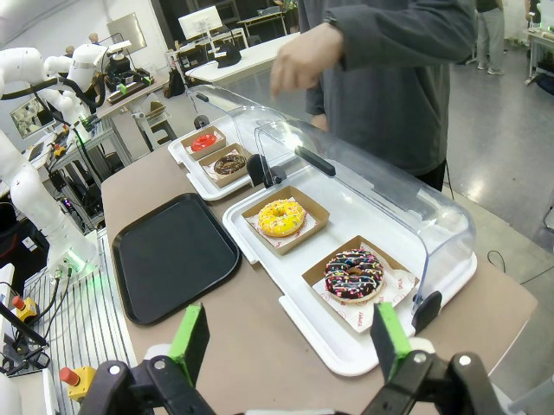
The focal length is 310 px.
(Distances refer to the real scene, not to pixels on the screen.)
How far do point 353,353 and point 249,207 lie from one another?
387 millimetres

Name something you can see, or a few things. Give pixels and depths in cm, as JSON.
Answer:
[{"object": "yellow donut", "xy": [281, 219], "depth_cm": 58.8}, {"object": "tray", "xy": [171, 254], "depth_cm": 65.1}]

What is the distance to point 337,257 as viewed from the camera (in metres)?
0.491

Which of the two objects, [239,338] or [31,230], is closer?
[239,338]

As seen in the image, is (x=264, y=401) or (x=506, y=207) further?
(x=506, y=207)

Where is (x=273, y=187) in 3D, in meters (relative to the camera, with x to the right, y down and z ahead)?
(-0.010, -0.061, 0.703)

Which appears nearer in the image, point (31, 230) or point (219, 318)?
point (219, 318)

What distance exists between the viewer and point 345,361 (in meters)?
0.389

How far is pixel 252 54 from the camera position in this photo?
6.438 ft

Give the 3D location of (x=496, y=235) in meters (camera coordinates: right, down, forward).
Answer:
(1.148, 0.113, 1.361)

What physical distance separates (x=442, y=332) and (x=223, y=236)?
1.491 feet

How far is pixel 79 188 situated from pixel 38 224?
1.954 m

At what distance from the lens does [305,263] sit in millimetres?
543

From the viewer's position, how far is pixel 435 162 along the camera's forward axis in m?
0.664

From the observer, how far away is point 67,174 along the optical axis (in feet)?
7.660

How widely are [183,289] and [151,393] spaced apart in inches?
19.52

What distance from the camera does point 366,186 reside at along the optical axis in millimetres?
375

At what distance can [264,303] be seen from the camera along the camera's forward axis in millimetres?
507
